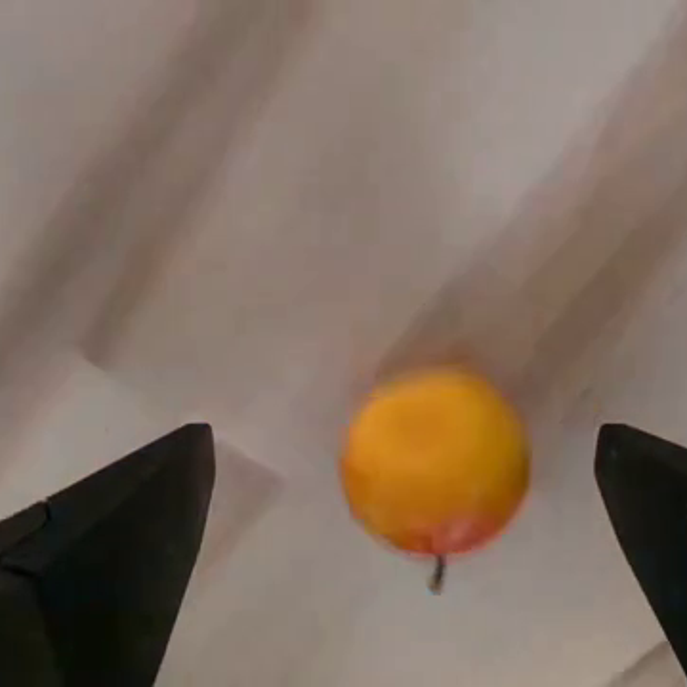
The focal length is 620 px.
> Sideways, where's the small orange fruit compared to the fingertips? Use a full sentence.
The arm's lateral step to align the jaws with the small orange fruit is 2 mm right.
